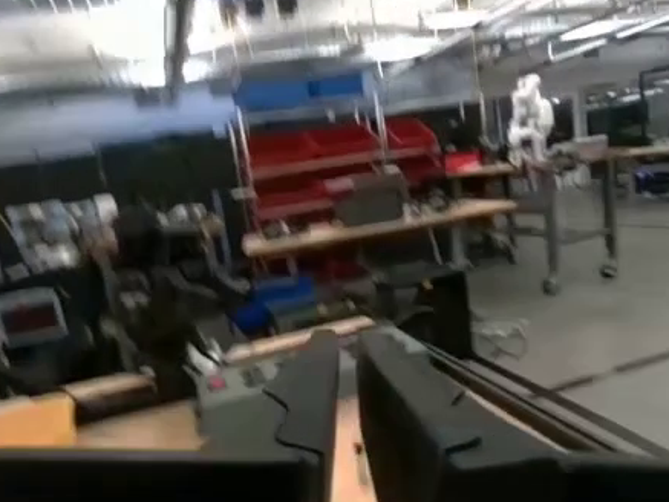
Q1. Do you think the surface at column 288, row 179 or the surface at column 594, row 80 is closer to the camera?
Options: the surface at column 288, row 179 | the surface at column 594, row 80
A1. the surface at column 288, row 179

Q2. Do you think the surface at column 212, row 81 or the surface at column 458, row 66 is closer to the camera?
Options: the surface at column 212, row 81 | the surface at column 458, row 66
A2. the surface at column 212, row 81

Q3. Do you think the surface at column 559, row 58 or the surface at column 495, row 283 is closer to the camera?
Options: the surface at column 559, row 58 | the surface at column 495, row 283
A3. the surface at column 495, row 283

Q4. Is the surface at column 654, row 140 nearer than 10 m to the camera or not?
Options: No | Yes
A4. Yes

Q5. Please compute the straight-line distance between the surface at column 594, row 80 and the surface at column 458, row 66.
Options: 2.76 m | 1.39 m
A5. 1.39 m

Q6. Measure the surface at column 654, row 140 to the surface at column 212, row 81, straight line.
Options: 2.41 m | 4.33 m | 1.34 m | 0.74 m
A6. 4.33 m

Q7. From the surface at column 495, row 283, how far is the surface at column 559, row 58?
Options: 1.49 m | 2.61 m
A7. 2.61 m

